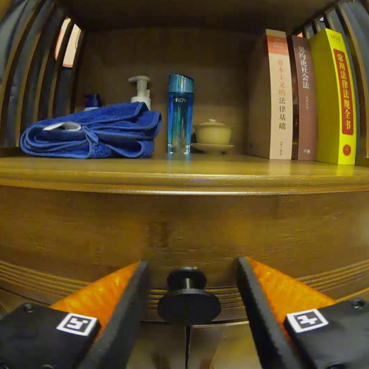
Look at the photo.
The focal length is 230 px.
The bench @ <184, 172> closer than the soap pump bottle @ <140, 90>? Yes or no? yes
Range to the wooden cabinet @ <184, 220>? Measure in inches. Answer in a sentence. The distance between the lens and the wooden cabinet @ <184, 220> is 5.8 inches.
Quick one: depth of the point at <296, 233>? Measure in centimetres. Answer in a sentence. The point at <296, 233> sits 15.3 centimetres from the camera.
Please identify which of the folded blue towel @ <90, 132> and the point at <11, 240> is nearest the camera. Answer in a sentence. When the folded blue towel @ <90, 132> and the point at <11, 240> are compared by distance to the camera, the closer is the point at <11, 240>.
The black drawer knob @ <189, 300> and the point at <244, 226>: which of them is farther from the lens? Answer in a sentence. Of the black drawer knob @ <189, 300> and the point at <244, 226>, the camera is farther from the point at <244, 226>.
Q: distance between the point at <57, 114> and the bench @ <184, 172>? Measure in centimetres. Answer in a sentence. A straight line from the point at <57, 114> to the bench @ <184, 172> would be 39.6 centimetres long.
